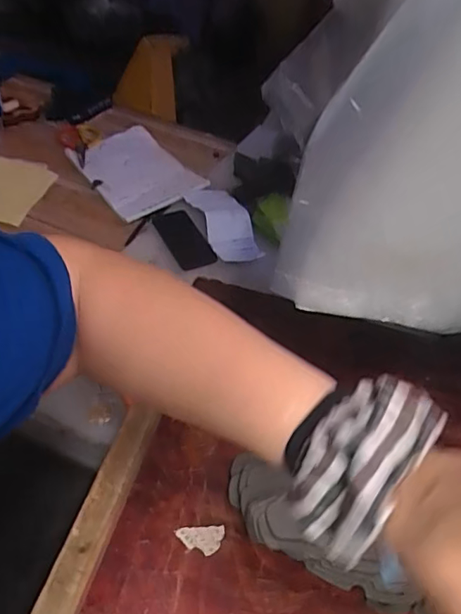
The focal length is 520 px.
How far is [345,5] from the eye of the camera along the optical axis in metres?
0.67

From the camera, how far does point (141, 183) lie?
1152 millimetres

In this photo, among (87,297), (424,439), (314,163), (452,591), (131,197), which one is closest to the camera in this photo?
(452,591)

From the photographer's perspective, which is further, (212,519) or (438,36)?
(212,519)

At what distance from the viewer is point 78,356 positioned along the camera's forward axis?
0.960 feet

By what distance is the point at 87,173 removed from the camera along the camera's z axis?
1149 mm

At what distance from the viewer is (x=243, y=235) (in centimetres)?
107.5

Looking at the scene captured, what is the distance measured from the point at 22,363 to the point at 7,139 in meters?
1.06

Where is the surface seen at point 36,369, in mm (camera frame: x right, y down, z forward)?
(-95, 31, 246)

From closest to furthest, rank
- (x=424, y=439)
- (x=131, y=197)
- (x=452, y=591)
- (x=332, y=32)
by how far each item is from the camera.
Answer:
(x=452, y=591) → (x=424, y=439) → (x=332, y=32) → (x=131, y=197)

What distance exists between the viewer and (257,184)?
1.11 meters

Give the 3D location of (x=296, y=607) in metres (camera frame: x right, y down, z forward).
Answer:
(0.058, 0.266, 0.435)

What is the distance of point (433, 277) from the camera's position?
1.332 feet

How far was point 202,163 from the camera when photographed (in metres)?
1.28

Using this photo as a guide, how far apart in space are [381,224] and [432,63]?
0.341 ft

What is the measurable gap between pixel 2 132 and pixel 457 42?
1058 millimetres

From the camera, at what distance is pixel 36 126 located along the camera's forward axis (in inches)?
48.83

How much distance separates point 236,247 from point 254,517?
686 millimetres

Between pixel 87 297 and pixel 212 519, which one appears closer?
pixel 87 297

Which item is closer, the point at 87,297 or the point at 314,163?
the point at 87,297

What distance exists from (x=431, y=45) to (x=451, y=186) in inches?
3.56

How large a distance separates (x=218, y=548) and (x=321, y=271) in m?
0.27

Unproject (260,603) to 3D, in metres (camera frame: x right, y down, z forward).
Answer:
(0.025, 0.262, 0.433)
